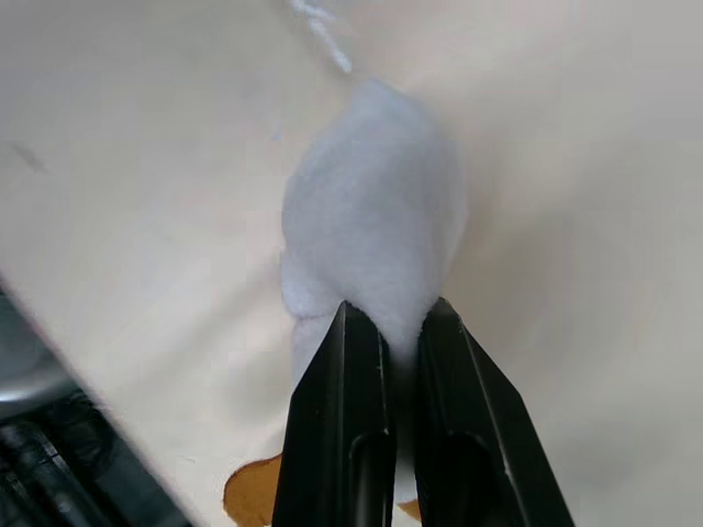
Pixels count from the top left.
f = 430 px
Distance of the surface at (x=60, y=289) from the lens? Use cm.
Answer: About 11.6 cm.
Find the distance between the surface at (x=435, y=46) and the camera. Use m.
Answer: Looks like 0.106 m.
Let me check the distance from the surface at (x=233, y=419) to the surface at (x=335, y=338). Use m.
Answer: My estimate is 0.062 m.
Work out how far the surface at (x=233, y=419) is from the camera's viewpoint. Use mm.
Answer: 115 mm.
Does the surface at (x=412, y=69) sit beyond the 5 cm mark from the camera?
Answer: yes
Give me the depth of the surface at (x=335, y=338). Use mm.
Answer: Its depth is about 69 mm.
